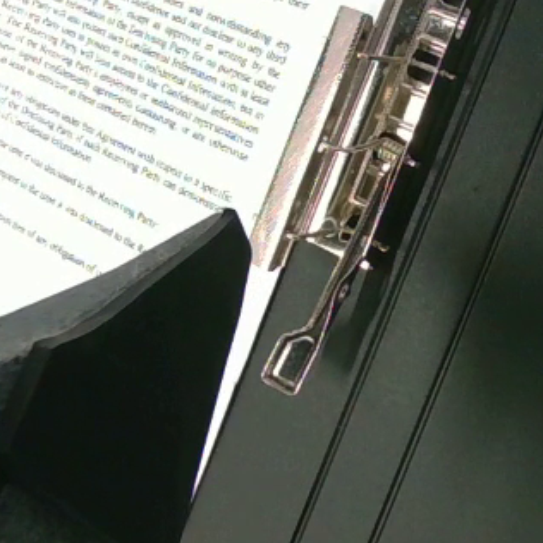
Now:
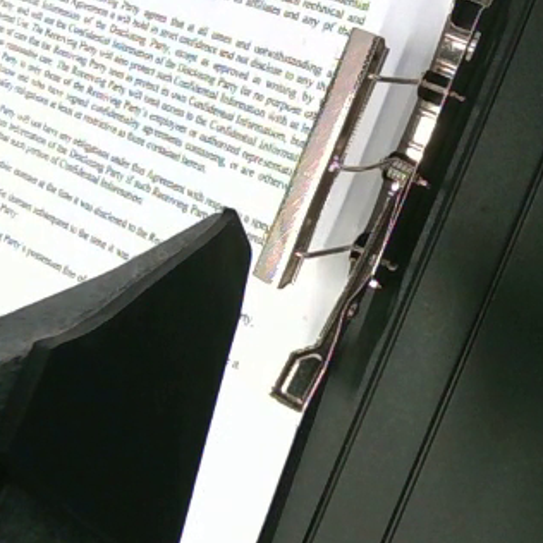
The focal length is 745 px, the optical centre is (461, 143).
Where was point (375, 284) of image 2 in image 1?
[366, 265]
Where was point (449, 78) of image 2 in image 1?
[438, 56]
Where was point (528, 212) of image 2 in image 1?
[519, 191]
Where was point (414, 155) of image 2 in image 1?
[405, 135]
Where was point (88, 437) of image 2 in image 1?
on the gripper
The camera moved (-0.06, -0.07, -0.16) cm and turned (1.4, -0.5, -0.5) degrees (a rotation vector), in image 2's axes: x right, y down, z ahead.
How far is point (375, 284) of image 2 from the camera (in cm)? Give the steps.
Same point in image 1: (366, 265)
Lens distortion: small
Corrected for the turn = (366, 265) rotated by (-1.4, 0.5, 0.5) degrees = (371, 283)
Parallax in x = 371 - 375 = -4 px, too small to triangulate
Depth by eye ≈ 19.8 cm
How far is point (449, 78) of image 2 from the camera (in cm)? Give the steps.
Same point in image 1: (438, 56)
Lens distortion: small
Corrected for the turn = (438, 56) rotated by (-1.4, 0.5, 0.5) degrees = (445, 74)
Parallax in x = 445 - 449 = -4 px, too small to triangulate
Depth by eye ≈ 19.8 cm
